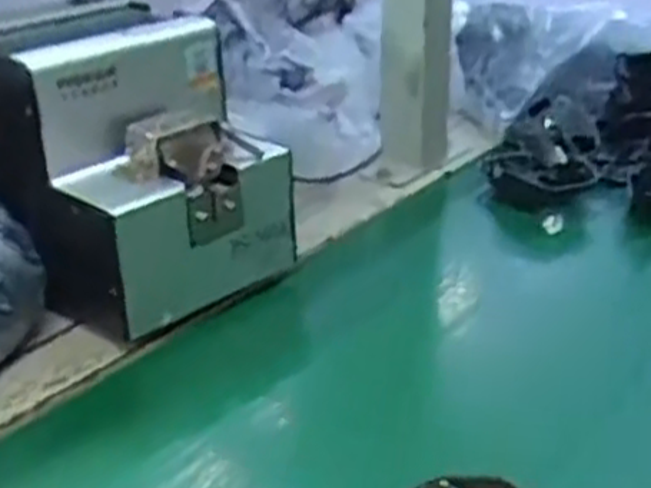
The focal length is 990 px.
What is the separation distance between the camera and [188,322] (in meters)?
0.554

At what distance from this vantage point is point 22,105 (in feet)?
1.709

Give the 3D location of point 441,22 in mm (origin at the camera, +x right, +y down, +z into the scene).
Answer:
(89, -170, 756)

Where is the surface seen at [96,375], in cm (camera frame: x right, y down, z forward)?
(-11.6, 6.7, 50.9)

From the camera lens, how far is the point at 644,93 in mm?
818

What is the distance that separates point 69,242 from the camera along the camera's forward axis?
539mm

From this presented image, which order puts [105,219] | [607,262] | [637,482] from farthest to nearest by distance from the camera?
[637,482]
[607,262]
[105,219]

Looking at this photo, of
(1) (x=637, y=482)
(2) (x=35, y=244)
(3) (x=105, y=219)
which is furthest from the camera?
(1) (x=637, y=482)

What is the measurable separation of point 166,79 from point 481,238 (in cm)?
26.6

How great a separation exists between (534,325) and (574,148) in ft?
0.459

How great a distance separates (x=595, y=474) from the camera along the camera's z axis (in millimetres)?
784

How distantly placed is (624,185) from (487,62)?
20.7 cm

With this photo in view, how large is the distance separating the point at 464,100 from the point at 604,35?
0.138 metres

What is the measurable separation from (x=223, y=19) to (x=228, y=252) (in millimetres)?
311

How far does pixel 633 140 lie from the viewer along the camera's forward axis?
0.760 m

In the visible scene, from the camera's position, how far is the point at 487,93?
0.868 m

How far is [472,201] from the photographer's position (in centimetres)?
73.7

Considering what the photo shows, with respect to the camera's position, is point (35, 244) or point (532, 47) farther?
point (532, 47)

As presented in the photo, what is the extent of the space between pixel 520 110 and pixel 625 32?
0.160 metres

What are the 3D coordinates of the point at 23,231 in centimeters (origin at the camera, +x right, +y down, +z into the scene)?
(-16.8, -0.7, 56.0)

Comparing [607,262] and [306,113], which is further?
[306,113]

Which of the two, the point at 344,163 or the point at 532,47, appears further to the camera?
the point at 532,47

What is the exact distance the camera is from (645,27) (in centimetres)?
90.6
